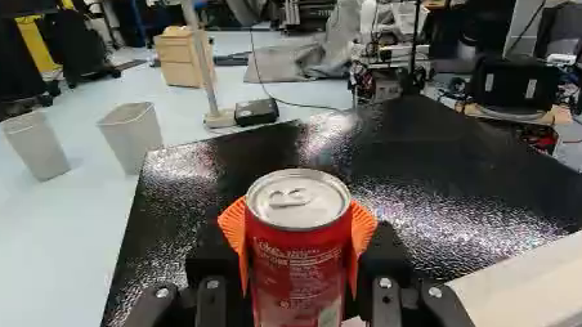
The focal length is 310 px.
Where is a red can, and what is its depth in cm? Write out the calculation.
Pixel: (291, 325)
Edge pixels: (253, 265), (344, 265)
Apparent size = 344 - 253 = 91 px
Physical size ≈ 4.7 cm
Depth = focal length * physical size / apparent size = 310 * 4.7 / 91 = 16.0 cm
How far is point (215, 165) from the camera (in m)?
0.408
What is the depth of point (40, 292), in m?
1.247
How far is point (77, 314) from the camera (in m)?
1.145
